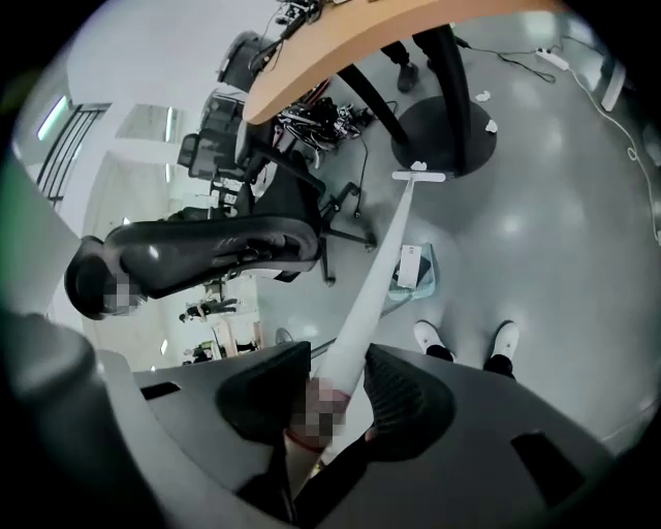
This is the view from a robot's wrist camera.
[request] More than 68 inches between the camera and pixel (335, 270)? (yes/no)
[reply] No.
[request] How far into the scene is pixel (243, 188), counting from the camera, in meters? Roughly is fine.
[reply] 1.23 meters.
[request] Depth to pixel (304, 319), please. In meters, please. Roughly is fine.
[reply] 1.36 meters.
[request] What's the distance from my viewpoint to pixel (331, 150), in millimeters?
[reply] 1118 millimeters.
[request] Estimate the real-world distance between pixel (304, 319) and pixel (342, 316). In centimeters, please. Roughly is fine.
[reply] 47 centimeters.
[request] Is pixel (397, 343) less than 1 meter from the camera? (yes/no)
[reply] Yes.
